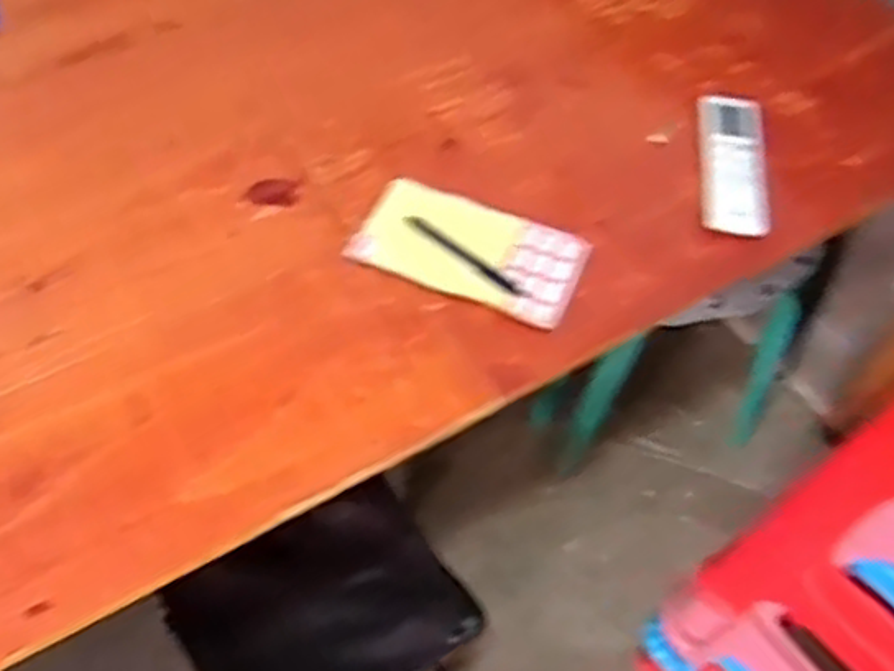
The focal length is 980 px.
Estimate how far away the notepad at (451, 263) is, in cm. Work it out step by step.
Edges: (370, 213), (575, 288)
Actual span parallel to the image plane: about 21.1 cm
Span in the image = sqrt((575 - 370)^2 + (288 - 213)^2) = 218 px
Depth = focal length * actual span / span in the image = 980 * 21.1 / 218 = 94.9 cm
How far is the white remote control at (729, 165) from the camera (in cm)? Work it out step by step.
Edges: (731, 96), (736, 235)
Actual span parallel to the image plane: about 13.7 cm
Span in the image = sqrt((736 - 731)^2 + (235 - 96)^2) = 139 px
Depth = focal length * actual span / span in the image = 980 * 13.7 / 139 = 96.6 cm
